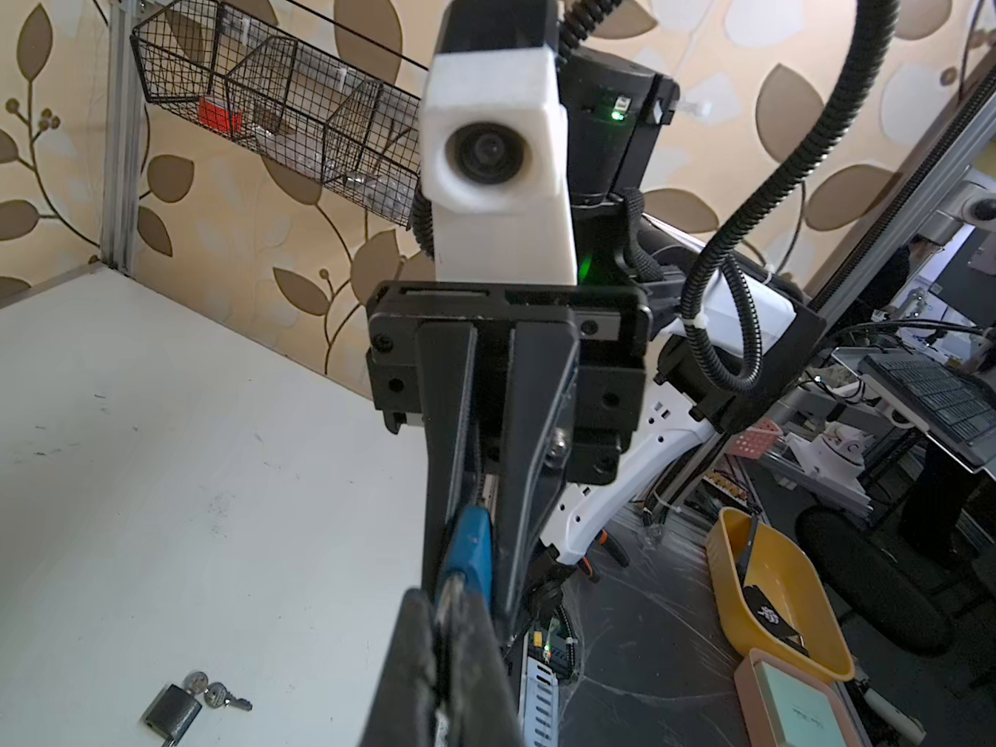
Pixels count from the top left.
<question>Q: in the tool frame, how should the end effector translate to align with the black padlock, in cm? No need to be exact.</question>
<answer>left: 22, down: 34</answer>
<question>Would moving the gripper 30 cm in its pointing direction leave it still before the black padlock? Write 1 for yes and 0 for no.</question>
<answer>0</answer>
